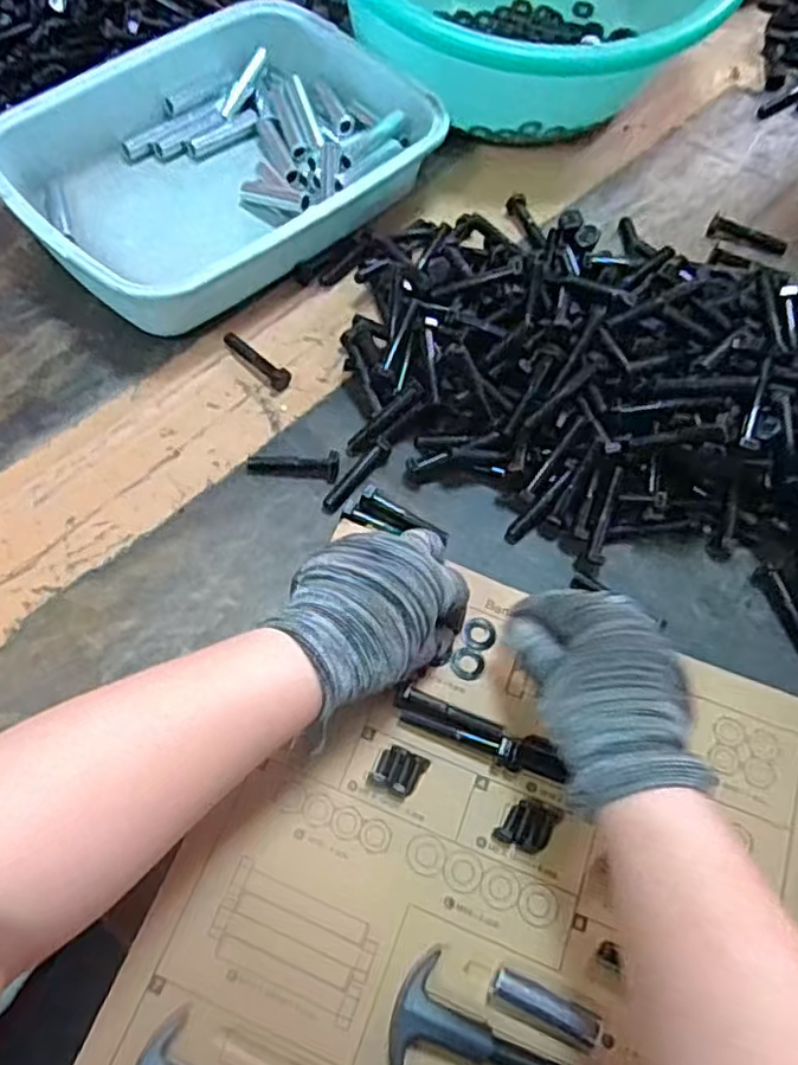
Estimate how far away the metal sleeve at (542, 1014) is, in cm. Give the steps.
Edge pixels: (490, 983), (611, 1043)
True span ≈ 6.2 cm
Apparent span = √((611 − 490)² + (1043 − 983)²) = 135 px
Focal length ≈ 740 px
Distance from the camera = focal length × true span ÷ apparent span = 740 × 6.2 ÷ 135 = 34.0 cm
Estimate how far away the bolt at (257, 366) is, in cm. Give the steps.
Edge pixels: (224, 334), (288, 388)
True span ≈ 5.9 cm
Apparent span = √((288 − 224)² + (388 − 334)²) = 84 px
Distance from the camera = focal length × true span ÷ apparent span = 740 × 5.9 ÷ 84 = 52.0 cm
